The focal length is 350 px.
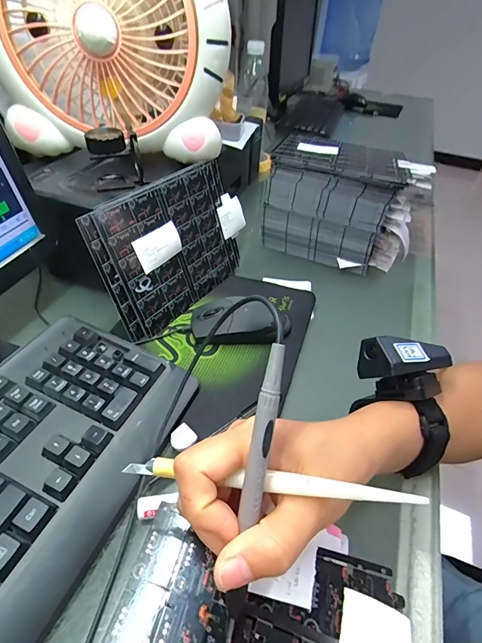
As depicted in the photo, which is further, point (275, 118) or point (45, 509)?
point (275, 118)

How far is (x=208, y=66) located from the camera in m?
0.381

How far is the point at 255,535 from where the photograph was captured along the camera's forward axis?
16.0 centimetres

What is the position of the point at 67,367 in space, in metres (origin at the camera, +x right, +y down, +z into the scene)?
(-0.156, 0.041, 0.316)

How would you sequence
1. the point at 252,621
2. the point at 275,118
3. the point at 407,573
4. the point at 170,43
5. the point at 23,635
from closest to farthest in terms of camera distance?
the point at 252,621 → the point at 23,635 → the point at 407,573 → the point at 170,43 → the point at 275,118

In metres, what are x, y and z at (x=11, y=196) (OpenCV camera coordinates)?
(-0.224, -0.122, 0.344)

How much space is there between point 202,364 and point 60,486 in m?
0.171

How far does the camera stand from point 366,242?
0.499 metres

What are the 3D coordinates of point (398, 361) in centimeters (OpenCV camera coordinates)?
(11.0, 2.8, 24.7)

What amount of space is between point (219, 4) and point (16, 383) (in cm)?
41.1

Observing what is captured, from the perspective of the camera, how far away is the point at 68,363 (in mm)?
320

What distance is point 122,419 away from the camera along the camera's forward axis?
0.294m

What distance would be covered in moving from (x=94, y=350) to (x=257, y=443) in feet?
0.763

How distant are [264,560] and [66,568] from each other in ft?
0.539

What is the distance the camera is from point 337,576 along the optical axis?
0.651 feet

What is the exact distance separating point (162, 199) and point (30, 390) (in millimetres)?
230

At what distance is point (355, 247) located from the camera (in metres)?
0.507

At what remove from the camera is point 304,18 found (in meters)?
1.073

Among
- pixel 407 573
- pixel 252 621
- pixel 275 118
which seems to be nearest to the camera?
pixel 252 621

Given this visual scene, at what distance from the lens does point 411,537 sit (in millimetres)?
272

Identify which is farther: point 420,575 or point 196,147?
point 196,147

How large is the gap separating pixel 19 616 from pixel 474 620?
1.523 ft

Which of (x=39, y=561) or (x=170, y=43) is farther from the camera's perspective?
(x=170, y=43)
